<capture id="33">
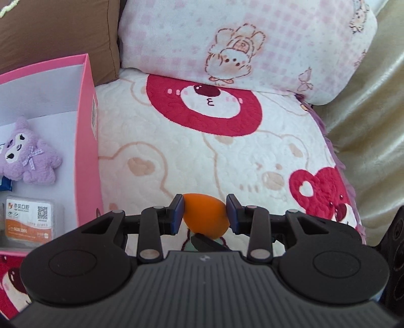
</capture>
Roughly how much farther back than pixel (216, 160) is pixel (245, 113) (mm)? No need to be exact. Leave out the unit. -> 64
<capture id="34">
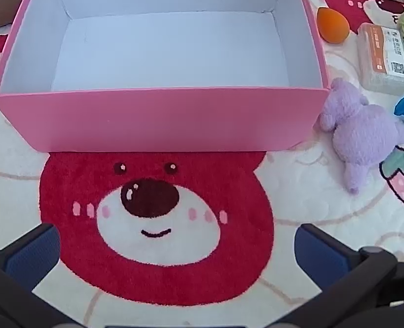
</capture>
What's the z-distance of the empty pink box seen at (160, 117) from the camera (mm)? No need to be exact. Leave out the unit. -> 305
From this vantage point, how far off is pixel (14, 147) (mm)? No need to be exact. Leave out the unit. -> 371
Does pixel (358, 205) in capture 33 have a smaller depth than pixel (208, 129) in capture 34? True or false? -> false
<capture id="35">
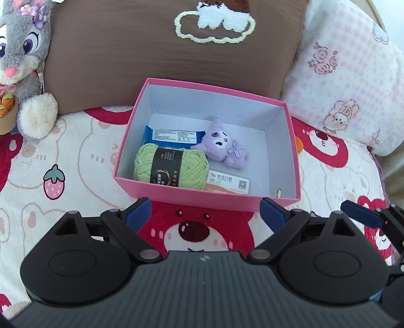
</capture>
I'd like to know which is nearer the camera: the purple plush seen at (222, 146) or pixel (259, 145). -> purple plush seen at (222, 146)
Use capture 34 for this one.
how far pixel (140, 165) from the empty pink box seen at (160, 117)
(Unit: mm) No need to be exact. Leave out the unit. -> 74
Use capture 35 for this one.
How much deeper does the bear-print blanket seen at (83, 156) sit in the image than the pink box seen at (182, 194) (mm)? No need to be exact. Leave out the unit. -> 77
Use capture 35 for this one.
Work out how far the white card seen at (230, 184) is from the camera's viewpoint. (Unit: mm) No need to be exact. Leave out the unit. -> 339
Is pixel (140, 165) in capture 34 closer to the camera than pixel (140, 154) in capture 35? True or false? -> false
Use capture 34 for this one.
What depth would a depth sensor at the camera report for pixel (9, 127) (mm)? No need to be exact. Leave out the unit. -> 382
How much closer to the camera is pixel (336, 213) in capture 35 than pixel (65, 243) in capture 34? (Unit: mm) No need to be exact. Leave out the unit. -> 245
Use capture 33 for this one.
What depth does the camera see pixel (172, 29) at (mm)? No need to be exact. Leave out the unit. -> 237
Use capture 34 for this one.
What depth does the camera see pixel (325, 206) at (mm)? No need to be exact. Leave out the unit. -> 346
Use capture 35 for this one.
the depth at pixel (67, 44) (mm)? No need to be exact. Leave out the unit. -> 291
